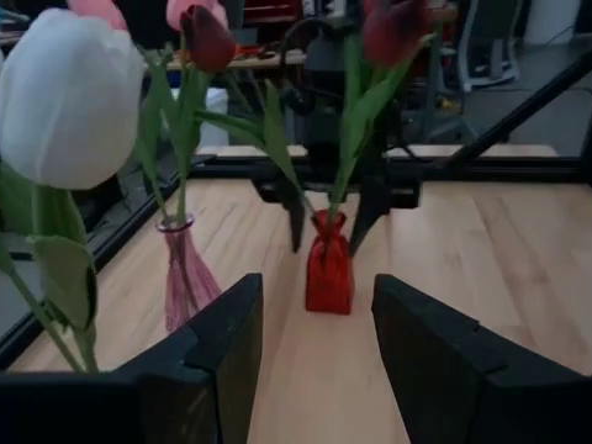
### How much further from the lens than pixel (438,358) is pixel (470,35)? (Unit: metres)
Pixel (470,35) is farther from the camera than pixel (438,358) by 2.515 meters.

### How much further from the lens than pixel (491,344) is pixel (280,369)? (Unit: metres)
Pixel (280,369) is farther from the camera than pixel (491,344) by 0.321 meters.

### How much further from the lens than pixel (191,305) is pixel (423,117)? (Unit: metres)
Pixel (423,117) is farther from the camera than pixel (191,305) by 2.585 meters.

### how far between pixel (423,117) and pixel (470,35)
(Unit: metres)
The Euclidean distance from pixel (423,117) to pixel (470,35) measures 0.611 meters.

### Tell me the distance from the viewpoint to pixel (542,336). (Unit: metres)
Measured from the camera, pixel (542,336) is 0.401 meters away.

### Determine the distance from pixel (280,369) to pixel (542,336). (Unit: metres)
The vector from pixel (280,369) to pixel (542,336) has a length of 0.264 meters.

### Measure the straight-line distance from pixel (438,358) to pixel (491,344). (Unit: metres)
The estimated distance from pixel (491,344) to pixel (438,358) is 0.009 meters.

